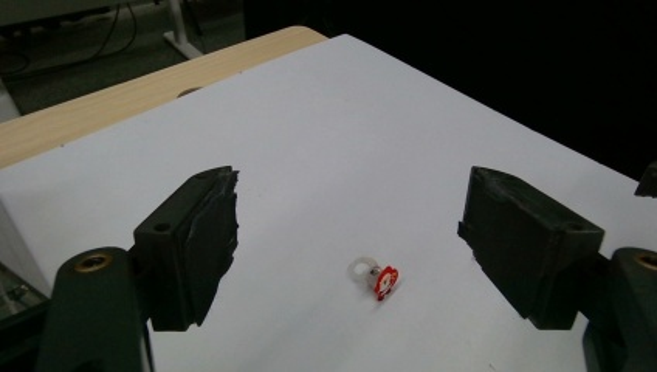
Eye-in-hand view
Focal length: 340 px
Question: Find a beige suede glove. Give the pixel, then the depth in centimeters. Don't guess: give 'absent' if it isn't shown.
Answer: absent

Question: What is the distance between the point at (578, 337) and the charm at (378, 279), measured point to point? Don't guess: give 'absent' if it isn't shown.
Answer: approx. 15.2 cm

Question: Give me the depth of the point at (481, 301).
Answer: approx. 25.0 cm

